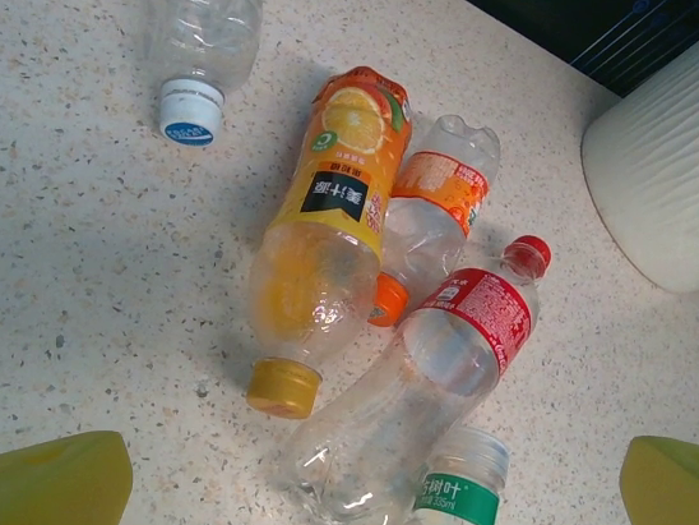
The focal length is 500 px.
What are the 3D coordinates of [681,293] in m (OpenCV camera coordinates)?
(0.353, 0.032, 0.510)

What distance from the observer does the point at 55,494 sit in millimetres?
75

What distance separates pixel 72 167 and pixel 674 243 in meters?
0.480

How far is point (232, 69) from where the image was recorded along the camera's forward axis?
0.883 feet

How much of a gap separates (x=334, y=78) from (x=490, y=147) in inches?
4.27

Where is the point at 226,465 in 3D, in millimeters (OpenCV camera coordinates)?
(-57, 94, 228)

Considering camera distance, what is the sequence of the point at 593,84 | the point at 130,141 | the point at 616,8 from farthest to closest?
the point at 593,84
the point at 616,8
the point at 130,141

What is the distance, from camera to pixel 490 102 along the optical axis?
0.467m

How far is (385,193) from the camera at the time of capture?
27.2 cm

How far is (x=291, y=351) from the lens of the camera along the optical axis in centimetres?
21.9

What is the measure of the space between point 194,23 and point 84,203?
10.5cm

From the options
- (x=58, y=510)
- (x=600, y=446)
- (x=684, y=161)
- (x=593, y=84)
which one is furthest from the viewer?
(x=593, y=84)

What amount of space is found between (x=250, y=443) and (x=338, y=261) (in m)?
0.098

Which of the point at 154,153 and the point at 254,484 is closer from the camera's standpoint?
the point at 254,484

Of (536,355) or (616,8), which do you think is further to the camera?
(616,8)

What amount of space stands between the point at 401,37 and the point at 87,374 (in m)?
0.361

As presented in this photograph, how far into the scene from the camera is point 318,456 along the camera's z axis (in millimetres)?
205

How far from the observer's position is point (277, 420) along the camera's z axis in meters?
0.248

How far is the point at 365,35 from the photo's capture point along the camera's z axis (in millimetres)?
406

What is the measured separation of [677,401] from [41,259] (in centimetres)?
51.1

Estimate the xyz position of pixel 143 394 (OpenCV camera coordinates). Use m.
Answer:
(-0.092, 0.059, 0.222)

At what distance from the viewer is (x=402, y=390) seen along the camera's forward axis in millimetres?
232

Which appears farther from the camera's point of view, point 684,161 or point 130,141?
point 684,161
